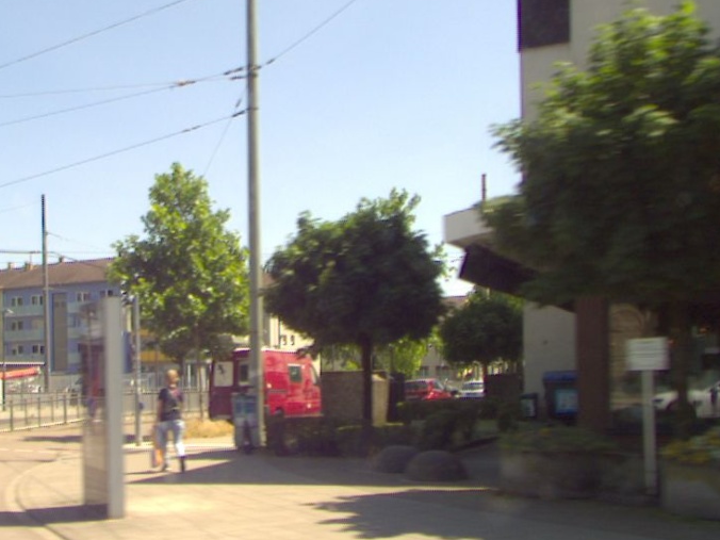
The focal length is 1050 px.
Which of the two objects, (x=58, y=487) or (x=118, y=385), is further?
(x=58, y=487)

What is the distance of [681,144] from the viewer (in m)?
10.2

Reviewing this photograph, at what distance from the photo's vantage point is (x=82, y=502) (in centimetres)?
1247

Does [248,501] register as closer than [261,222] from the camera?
Yes

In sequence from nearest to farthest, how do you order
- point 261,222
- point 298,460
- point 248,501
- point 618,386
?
point 248,501
point 298,460
point 618,386
point 261,222

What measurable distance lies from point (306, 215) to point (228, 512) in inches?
370

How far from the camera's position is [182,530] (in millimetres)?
10096

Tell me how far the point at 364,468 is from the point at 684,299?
604cm

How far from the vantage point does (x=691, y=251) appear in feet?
35.6

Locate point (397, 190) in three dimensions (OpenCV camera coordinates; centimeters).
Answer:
(136, -316, 4578)

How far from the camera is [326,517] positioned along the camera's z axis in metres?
10.8

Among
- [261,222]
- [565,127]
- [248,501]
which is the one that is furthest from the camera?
[261,222]

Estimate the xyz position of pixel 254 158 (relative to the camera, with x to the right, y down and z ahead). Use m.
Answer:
(-2.24, -2.23, 22.02)

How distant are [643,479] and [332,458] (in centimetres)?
770

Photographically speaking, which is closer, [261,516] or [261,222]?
[261,516]

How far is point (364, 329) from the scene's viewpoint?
1891 cm

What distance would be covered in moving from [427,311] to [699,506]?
9.37 metres

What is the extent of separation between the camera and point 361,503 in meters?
11.9

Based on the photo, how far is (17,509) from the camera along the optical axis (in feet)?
40.1

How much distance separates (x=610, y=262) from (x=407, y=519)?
3.01m

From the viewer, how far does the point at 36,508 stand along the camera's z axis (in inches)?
474

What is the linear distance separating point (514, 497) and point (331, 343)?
25.3 feet

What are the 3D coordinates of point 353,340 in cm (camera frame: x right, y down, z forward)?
(-18, 122, 1929)
